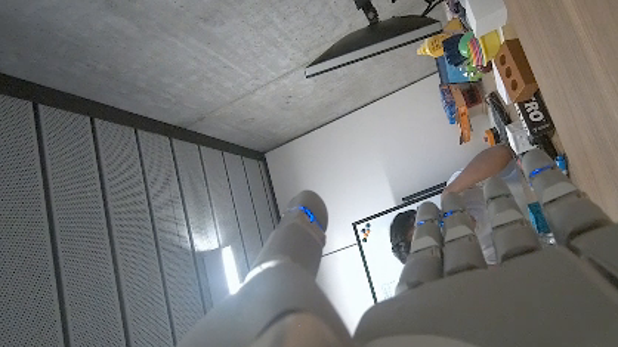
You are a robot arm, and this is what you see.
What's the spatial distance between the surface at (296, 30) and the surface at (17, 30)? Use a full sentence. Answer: The actual distance between the surface at (296, 30) and the surface at (17, 30) is close to 3 ft.
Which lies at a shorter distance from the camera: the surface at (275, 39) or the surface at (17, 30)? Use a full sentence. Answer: Between the surface at (275, 39) and the surface at (17, 30), the one closer to the camera is the surface at (17, 30).
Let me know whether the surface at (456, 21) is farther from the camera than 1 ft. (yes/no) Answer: yes
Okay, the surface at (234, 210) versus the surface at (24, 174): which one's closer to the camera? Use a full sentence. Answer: Comparing how far the surface at (234, 210) and the surface at (24, 174) are from the camera, the nearer is the surface at (24, 174).
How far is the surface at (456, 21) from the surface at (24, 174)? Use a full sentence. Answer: The segment joining the surface at (456, 21) and the surface at (24, 174) has a length of 5 ft.
